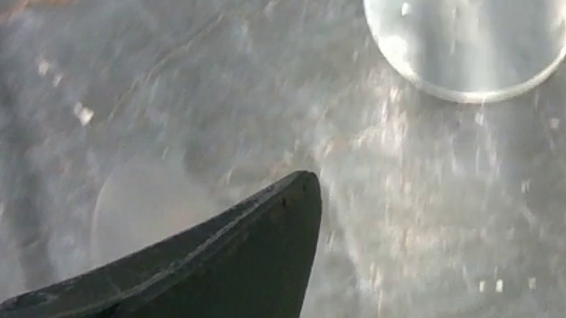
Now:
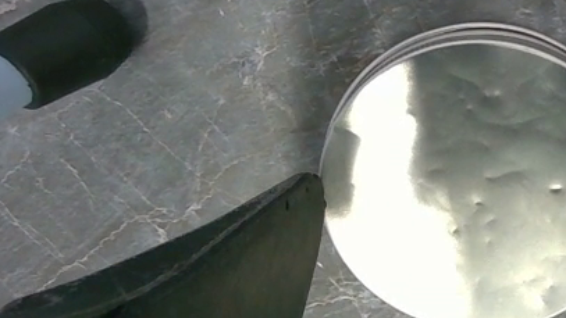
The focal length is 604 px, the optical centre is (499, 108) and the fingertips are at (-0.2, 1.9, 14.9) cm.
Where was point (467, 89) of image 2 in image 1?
out of view
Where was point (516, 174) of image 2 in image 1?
out of view
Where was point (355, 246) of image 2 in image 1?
[385, 32]
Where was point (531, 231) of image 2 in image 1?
[508, 15]
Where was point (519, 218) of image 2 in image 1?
[500, 5]
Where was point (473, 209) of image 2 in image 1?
out of view
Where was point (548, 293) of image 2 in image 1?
[520, 67]
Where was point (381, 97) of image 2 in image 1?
out of view
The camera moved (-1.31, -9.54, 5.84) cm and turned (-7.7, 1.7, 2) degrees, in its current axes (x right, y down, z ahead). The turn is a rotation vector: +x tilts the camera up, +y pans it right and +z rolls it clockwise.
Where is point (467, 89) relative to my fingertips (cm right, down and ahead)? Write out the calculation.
Match in image 1: out of view, so can't triangulate
Depth ≈ 14.5 cm
Right of the camera = (x - centre x) * depth / focal length = (467 - 499) * 14.5 / 604 = -0.8 cm
Down from the camera = (y - centre y) * depth / focal length = (89 - 108) * 14.5 / 604 = -0.5 cm
From the fingertips = (right, down, depth) - fingertips = (-0.8, -0.5, 14.5) - (-0.2, 1.9, 14.9) = (-0.6, -2.4, -0.4) cm
Between the fingers? no
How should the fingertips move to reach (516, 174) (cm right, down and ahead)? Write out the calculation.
Match in image 1: out of view, so can't triangulate
Depth ≈ 15.3 cm
Right of the camera = (x - centre x) * depth / focal length = (516 - 499) * 15.3 / 604 = 0.4 cm
Down from the camera = (y - centre y) * depth / focal length = (174 - 108) * 15.3 / 604 = 1.7 cm
From the fingertips = (right, down, depth) - fingertips = (0.4, 1.7, 15.3) - (-0.2, 1.9, 14.9) = (0.6, -0.2, 0.4) cm
Between the fingers? yes
